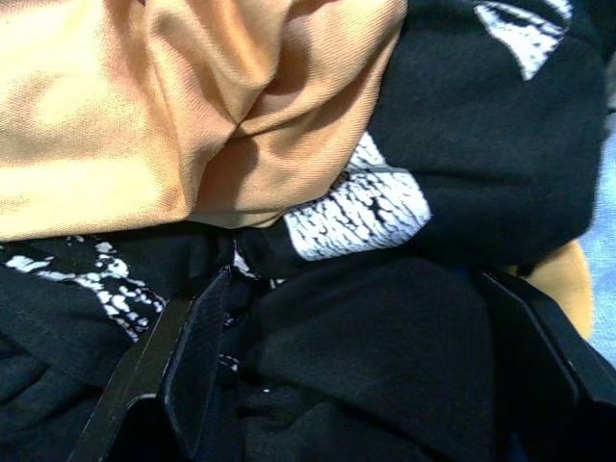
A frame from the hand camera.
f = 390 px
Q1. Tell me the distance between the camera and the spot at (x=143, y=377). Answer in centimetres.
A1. 6.7 cm.

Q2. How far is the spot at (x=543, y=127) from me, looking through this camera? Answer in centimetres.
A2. 8.9 cm.

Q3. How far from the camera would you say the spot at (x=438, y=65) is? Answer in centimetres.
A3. 8.7 cm.

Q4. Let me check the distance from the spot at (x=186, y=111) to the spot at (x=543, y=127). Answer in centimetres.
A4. 8.0 cm.

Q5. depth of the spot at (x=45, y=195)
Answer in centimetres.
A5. 9.1 cm.

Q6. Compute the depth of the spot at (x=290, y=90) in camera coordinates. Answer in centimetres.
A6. 8.4 cm.

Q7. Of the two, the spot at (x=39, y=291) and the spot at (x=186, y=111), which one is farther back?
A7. The spot at (x=39, y=291).

